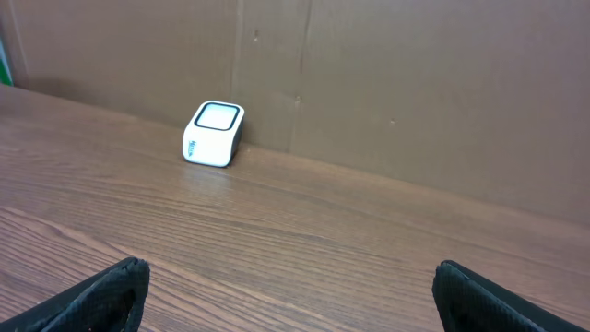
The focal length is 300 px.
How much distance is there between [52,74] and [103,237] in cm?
67.3

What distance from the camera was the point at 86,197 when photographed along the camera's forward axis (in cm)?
41.3

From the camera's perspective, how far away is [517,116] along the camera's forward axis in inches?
20.18

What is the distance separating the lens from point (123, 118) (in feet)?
2.32

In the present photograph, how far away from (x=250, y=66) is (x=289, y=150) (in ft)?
0.64

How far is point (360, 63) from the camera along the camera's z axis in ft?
1.81

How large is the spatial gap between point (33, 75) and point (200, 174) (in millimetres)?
660

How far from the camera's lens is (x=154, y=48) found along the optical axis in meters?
0.66

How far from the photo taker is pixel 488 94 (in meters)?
0.51

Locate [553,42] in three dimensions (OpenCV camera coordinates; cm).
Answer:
(40.8, -19.0, 46.3)

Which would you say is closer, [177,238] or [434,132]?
[177,238]

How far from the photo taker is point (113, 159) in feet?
1.72

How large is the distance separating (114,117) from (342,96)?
1.749 feet

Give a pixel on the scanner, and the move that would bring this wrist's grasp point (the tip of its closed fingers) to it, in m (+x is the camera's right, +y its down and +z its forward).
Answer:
(212, 134), offset (-0.142, -0.089, 0.437)

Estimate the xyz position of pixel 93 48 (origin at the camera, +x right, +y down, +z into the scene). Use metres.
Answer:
(-0.478, -0.280, 0.712)

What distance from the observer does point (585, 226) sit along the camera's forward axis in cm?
54.1

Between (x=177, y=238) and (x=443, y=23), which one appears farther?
(x=443, y=23)

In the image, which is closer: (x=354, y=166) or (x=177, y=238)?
(x=177, y=238)
